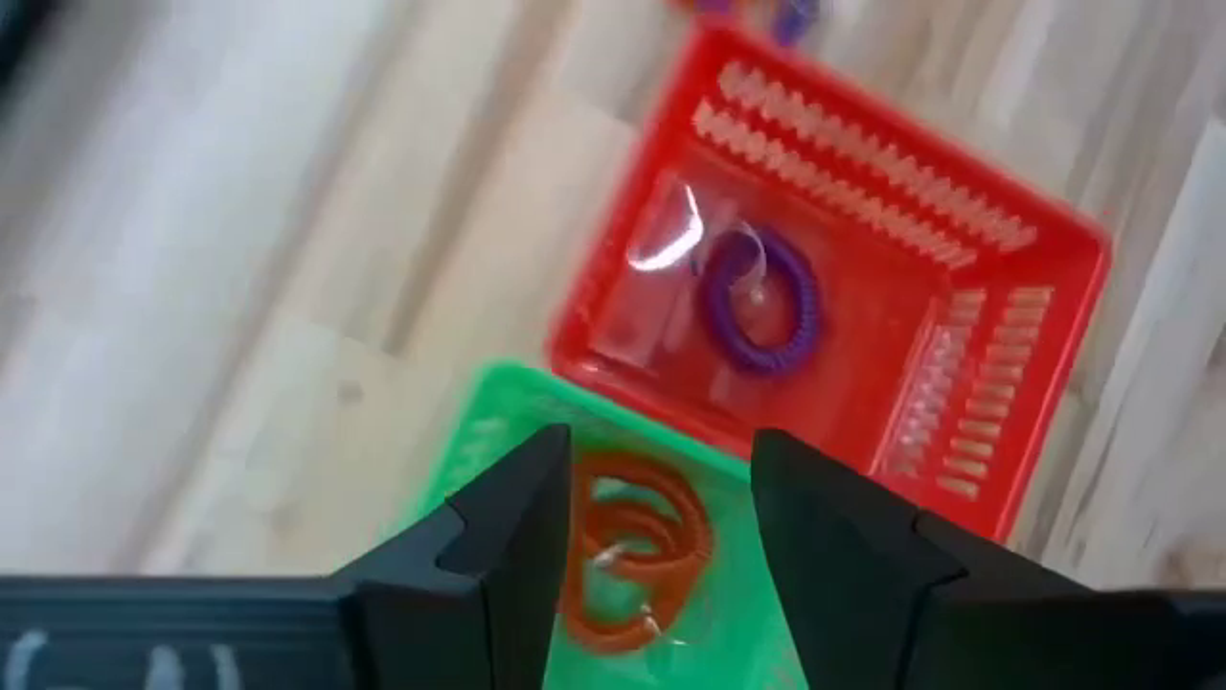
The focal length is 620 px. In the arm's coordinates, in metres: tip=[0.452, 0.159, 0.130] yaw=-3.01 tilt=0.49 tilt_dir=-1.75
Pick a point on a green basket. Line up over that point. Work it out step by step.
Green basket: at (721, 606)
Spot straight below the gripper: (600, 442)
Gap right in the picture ~ 0.047 m
Gap up in the picture ~ -0.061 m
Picture right, in the arm's axes = (cos(yaw), sin(yaw)) = (cos(-3.01), sin(-3.01)) = (-0.991, -0.131)
Picture up, in the arm's axes = (-sin(yaw), cos(yaw)) = (0.131, -0.991)
Move = gap right * picture right + gap up * picture up = 0.047 * (-0.991, -0.131) + (-0.061) * (0.131, -0.991) = (-0.055, 0.054) m
Goal = tip + move = (0.452, 0.159) + (-0.055, 0.054) = (0.397, 0.213) m
Length of the move = sqrt((-0.055)**2 + 0.054**2) = 0.077 m
Lined up already (within 0.02 m)? 0.077 >= 0.02, so no
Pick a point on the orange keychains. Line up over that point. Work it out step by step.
Orange keychains: at (633, 547)
Spot straight below the gripper: (600, 442)
Gap right in the picture ~ 0.011 m
Gap up in the picture ~ -0.036 m
Picture right, in the arm's axes = (cos(yaw), sin(yaw)) = (cos(-3.01), sin(-3.01)) = (-0.991, -0.131)
Picture up, in the arm's axes = (-sin(yaw), cos(yaw)) = (0.131, -0.991)
Move = gap right * picture right + gap up * picture up = 0.011 * (-0.991, -0.131) + (-0.036) * (0.131, -0.991) = (-0.016, 0.034) m
Goal = tip + move = (0.452, 0.159) + (-0.016, 0.034) = (0.436, 0.193) m
Length of the move = sqrt((-0.016)**2 + 0.034**2) = 0.038 m
Lined up already (within 0.02 m)? 0.038 >= 0.02, so no
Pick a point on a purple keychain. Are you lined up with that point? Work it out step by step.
Purple keychain: at (757, 303)
Spot straight below the gripper: (600, 442)
Gap right in the picture ~ 0.059 m
Gap up in the picture ~ 0.050 m
Picture right, in the arm's axes = (cos(yaw), sin(yaw)) = (cos(-3.01), sin(-3.01)) = (-0.991, -0.131)
Picture up, in the arm's axes = (-sin(yaw), cos(yaw)) = (0.131, -0.991)
Move = gap right * picture right + gap up * picture up = 0.059 * (-0.991, -0.131) + 0.050 * (0.131, -0.991) = (-0.052, -0.057) m
Goal = tip + move = (0.452, 0.159) + (-0.052, -0.057) = (0.400, 0.102) m
Length of the move = sqrt((-0.052)**2 + (-0.057)**2) = 0.077 m
Lined up (within 0.02 m)? 0.077 >= 0.02, so no
